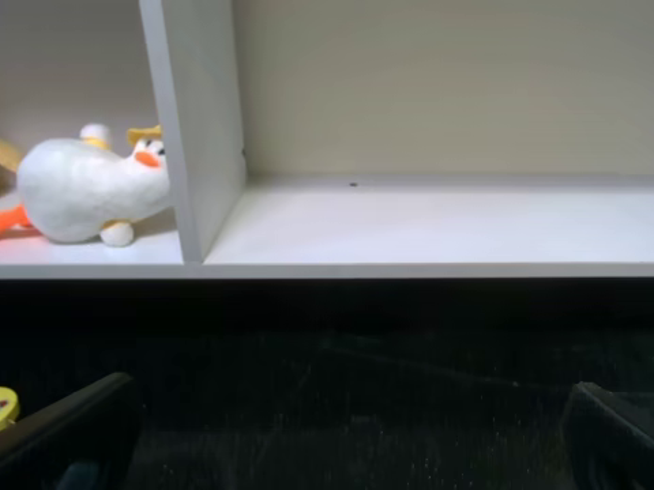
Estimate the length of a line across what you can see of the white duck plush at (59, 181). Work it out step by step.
Physical size ≈ 7.5 cm
Opposite edges: (59, 139), (59, 241)
Apparent size = 241 - 139 = 102 px
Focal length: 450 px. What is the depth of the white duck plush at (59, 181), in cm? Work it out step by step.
Distance from the camera = focal length * physical size / apparent size = 450 * 7.5 / 102 = 33.1 cm
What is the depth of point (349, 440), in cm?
28.8
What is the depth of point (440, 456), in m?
0.28
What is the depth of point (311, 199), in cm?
42.3
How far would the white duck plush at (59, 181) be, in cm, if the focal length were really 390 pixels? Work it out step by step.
Distance from the camera = focal length * physical size / apparent size = 390 * 7.5 / 102 = 28.7 cm
